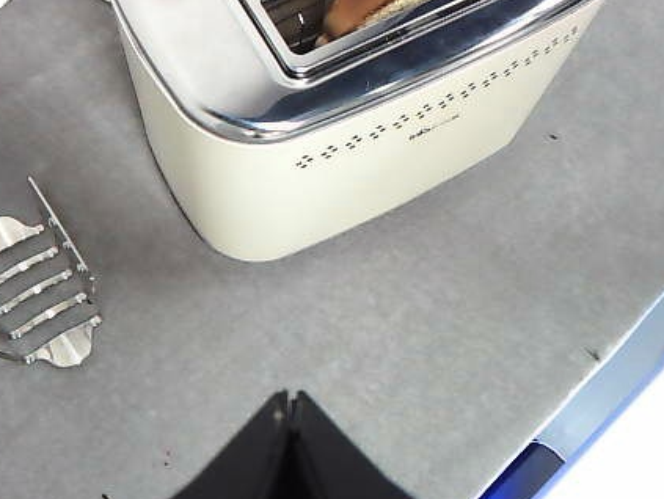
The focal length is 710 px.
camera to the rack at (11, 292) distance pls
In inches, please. 17.9
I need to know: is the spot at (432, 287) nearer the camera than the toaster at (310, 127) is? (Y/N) N
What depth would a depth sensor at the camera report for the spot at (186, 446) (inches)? 16.9
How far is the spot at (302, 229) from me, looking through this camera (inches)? 17.1
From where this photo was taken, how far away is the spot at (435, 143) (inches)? 16.5
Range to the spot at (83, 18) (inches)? 21.3
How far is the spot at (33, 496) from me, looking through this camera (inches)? 16.2
